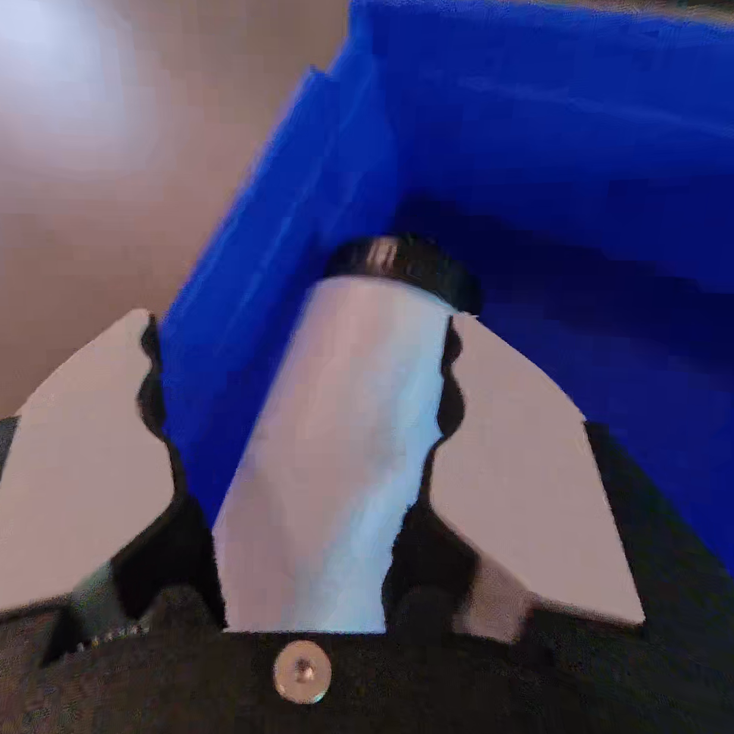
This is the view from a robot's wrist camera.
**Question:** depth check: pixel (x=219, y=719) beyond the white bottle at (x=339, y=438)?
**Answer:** no

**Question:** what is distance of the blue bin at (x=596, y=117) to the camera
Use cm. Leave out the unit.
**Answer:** 17.1

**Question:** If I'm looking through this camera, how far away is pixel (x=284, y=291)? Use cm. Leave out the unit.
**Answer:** 18.8

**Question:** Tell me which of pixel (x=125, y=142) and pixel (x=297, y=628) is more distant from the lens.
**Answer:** pixel (x=125, y=142)

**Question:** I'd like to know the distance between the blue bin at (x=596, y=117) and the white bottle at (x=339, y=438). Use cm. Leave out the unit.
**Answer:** 13.9

